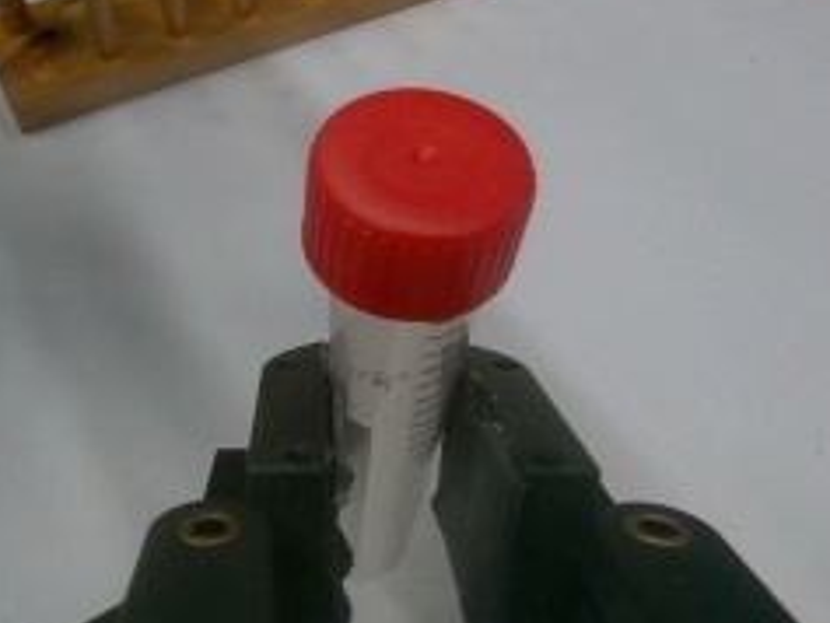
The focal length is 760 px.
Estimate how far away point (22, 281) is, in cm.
26.3
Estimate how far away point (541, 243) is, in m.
0.265
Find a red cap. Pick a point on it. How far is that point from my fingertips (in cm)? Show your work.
Where the fingertips would meet: at (374, 414), depth ≈ 11.2 cm
Red cap: at (422, 187), depth ≈ 6.4 cm
Forward = object depth - fingertip depth = 6.4 - 11.2 = -4.8 cm
Right of the fingertips ≈ 0.0 cm
Down from the fingertips ≈ -2.2 cm
Total distance = √(forward² + right² + down²) = √((-4.8)² + 0.0² + (-2.2)²) = 5.3 cm
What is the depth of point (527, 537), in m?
0.075
